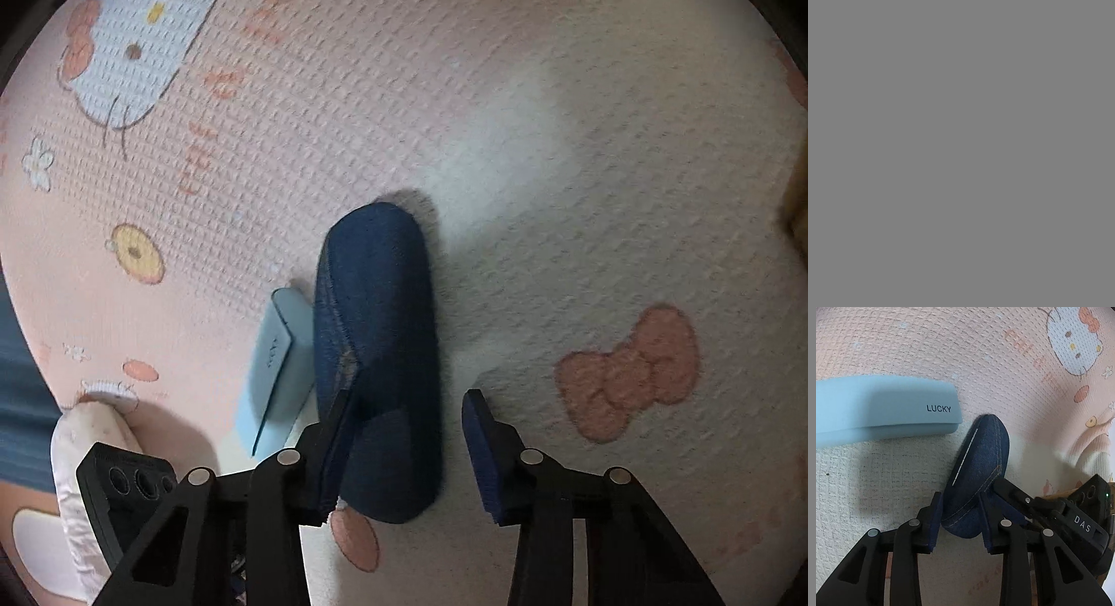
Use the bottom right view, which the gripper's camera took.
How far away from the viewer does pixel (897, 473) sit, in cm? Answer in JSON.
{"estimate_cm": 12.0}
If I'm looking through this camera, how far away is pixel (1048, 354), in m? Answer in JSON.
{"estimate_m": 0.149}
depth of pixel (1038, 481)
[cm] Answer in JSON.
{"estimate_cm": 28.9}
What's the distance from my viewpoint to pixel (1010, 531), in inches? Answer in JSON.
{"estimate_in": 2.7}
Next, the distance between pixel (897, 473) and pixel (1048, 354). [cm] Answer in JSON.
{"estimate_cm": 26.3}
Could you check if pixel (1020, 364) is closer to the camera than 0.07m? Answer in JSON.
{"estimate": false}
